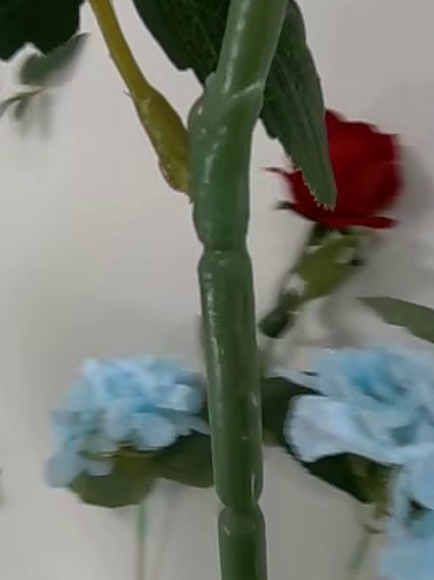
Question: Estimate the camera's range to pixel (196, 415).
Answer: 19.2 in

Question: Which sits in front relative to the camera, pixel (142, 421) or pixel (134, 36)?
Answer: pixel (142, 421)

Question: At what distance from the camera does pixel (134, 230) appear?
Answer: 24.2 in

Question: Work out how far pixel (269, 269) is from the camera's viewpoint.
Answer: 19.3 in

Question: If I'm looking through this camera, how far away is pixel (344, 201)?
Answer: 15.3 in

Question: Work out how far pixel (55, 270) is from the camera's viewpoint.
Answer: 27.9 in

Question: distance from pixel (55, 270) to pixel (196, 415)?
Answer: 11.8 in

